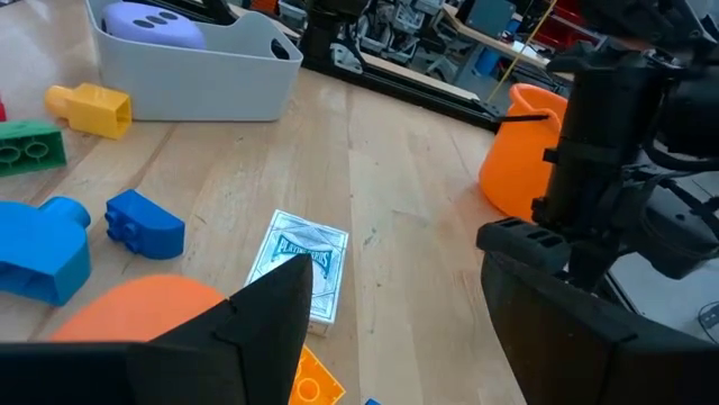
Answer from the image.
Compute the depth of the blue block at (143, 226) in camera coordinates. Give it in inches. Number only.
Answer:
9.2
Could a parallel gripper set to 2 inches close around the blue block at (143, 226)?
Answer:
Yes.
